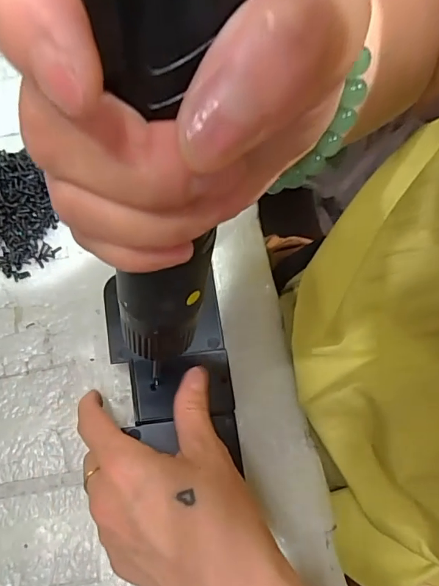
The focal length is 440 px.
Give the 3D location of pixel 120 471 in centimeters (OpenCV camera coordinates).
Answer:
(-4.6, 8.4, 18.9)

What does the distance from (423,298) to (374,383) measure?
49 mm

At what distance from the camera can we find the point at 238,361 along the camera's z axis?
29.4cm

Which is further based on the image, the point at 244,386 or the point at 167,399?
the point at 244,386

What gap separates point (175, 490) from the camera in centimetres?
18.0

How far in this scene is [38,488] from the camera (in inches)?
9.67

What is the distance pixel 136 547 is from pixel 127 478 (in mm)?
32

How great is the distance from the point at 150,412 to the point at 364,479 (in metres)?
0.141

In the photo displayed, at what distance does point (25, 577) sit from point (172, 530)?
0.130 metres

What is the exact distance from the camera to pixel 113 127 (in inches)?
4.14

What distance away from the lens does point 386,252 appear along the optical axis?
10.23 inches

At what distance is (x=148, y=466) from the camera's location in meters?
0.188

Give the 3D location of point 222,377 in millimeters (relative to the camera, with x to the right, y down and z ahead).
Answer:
(1, 53, 261)

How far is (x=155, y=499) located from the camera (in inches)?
7.03

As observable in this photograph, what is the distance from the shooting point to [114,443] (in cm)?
20.1

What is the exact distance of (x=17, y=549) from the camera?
0.745 ft

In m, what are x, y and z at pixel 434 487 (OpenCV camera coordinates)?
(0.098, 0.093, 0.206)

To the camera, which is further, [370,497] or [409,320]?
[370,497]

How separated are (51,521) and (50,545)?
1.5 cm
